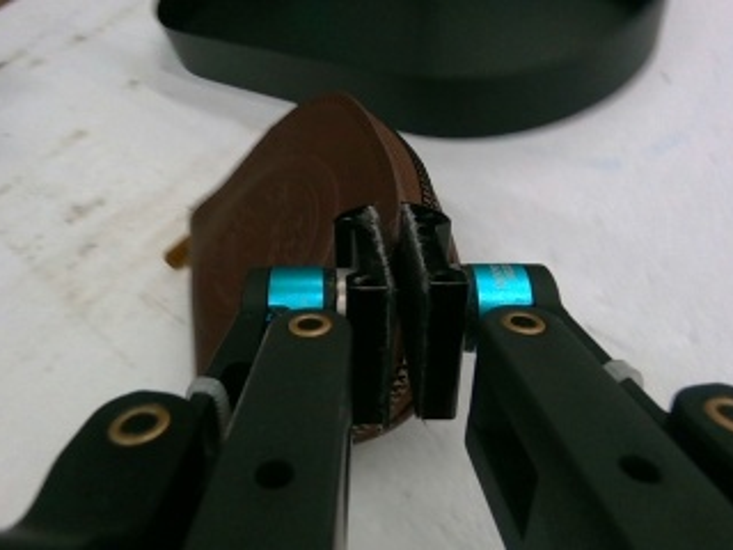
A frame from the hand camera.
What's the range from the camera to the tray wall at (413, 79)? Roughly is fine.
19 cm
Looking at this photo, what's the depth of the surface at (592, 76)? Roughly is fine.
19 cm
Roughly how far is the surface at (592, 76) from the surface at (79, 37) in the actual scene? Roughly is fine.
38 cm
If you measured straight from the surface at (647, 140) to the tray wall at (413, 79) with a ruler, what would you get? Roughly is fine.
9 cm
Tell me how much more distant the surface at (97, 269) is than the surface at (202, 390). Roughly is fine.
14 cm
